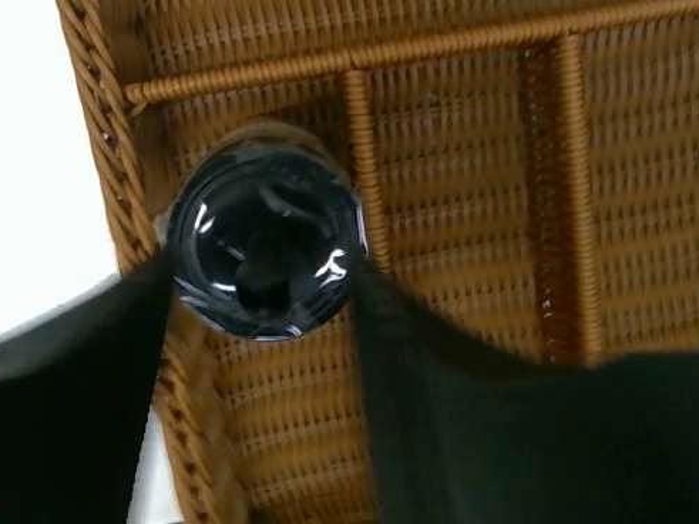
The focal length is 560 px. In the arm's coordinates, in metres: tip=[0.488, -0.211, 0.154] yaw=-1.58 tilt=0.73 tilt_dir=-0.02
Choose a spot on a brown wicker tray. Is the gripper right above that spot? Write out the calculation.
Brown wicker tray: pixel (207, 14)
Where the gripper would land: (260, 241)
Gap right in the picture ≈ -0.029 m
Gap up in the picture ≈ 0.079 m
Picture right, in the arm's axes = (cos(yaw), sin(yaw)) = (cos(-1.58), sin(-1.58)) = (-0.009, -1.000)
Picture up, in the arm's axes = (-sin(yaw), cos(yaw)) = (1.000, -0.009)
Move = gap right × picture right + gap up × picture up = -0.029 × (-0.009, -1.000) + 0.079 × (1.000, -0.009) = (0.079, 0.028) m
Target = tip + move = (0.488, -0.211) + (0.079, 0.028) = (0.567, -0.183) m
Length of the move = √(0.079² + 0.028²) = 0.084 m
Lined up (within 0.02 m)? 0.084 ≥ 0.02, so no
